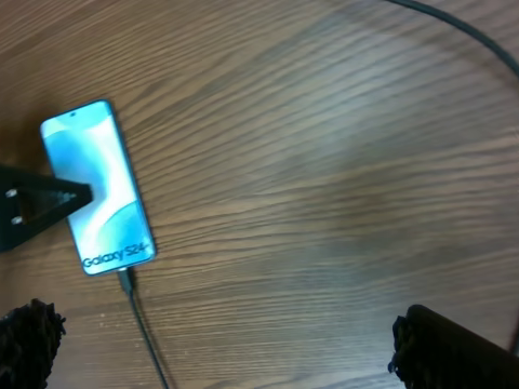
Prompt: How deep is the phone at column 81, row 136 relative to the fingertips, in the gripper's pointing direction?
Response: 256 millimeters.

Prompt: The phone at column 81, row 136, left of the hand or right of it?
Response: Left.

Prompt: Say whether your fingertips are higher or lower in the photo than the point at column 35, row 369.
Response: Higher.

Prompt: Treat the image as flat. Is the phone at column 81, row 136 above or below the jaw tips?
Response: Above.

